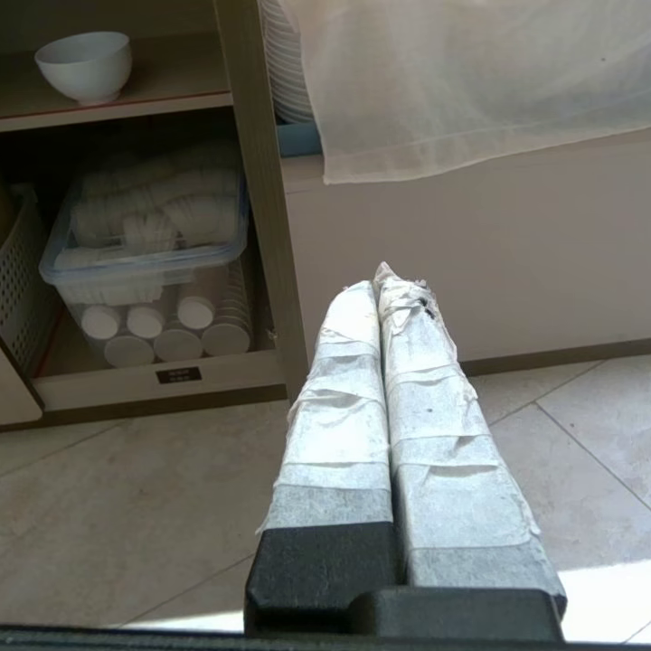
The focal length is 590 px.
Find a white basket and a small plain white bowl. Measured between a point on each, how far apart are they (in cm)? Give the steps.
White basket: at (15, 297), depth ≈ 96.2 cm
Small plain white bowl: at (88, 78), depth ≈ 70.3 cm
Difference in the image plane ≈ 33.8 cm
Depth difference = 96.2 − 70.3 = 25.9 cm
Straight-line distance = √(difference in the image plane² + depth difference²) = √(33.8² + 25.9²) = 42.6 cm
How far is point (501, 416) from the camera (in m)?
0.967
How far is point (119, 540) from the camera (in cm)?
85.6
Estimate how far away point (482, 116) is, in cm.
73.9
